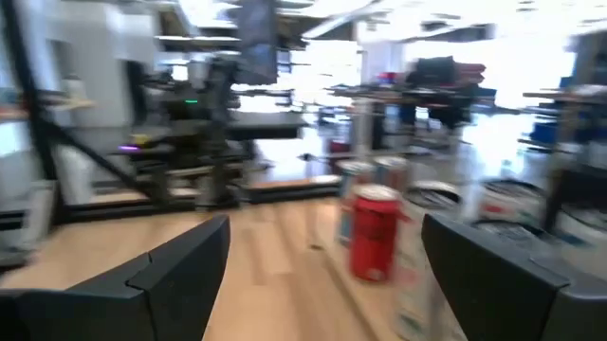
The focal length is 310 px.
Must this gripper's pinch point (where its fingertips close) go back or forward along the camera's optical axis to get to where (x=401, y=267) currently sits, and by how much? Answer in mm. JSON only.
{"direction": "forward", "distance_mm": 193}

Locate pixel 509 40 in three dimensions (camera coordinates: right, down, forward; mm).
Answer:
(2732, -1728, 3956)

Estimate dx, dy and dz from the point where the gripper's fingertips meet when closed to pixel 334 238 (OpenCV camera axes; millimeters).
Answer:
(48, 96, 424)

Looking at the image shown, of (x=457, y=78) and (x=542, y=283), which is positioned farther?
(x=457, y=78)

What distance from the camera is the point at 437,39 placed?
185.78 inches

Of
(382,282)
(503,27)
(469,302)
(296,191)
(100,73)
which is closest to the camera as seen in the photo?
(469,302)

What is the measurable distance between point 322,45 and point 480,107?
2462 millimetres

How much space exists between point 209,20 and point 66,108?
2.741m

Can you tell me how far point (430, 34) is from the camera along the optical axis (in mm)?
4640

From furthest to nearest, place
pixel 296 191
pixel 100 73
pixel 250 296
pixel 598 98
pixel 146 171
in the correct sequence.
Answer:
pixel 100 73, pixel 598 98, pixel 296 191, pixel 146 171, pixel 250 296

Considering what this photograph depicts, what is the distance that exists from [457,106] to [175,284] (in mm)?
4837

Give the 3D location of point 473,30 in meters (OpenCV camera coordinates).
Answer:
(2.467, -2.020, 4.320)

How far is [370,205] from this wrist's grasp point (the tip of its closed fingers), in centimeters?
28.2

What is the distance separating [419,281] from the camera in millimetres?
291

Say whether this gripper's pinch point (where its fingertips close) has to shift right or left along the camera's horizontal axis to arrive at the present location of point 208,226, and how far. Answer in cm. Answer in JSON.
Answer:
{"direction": "left", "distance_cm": 3.8}

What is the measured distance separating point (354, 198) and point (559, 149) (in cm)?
409.1

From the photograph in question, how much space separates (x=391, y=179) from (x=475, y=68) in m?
4.356

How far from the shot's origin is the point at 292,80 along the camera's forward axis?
4.901 metres

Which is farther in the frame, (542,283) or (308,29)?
(308,29)

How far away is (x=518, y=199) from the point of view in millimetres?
297

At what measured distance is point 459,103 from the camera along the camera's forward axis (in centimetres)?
423.7

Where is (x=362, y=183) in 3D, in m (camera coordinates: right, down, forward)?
(0.095, 0.017, 0.472)

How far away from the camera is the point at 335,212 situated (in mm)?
748

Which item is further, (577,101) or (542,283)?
(577,101)

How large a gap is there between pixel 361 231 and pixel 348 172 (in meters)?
0.111

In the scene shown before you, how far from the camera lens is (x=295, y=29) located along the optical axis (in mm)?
4714

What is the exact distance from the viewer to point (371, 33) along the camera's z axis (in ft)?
15.497
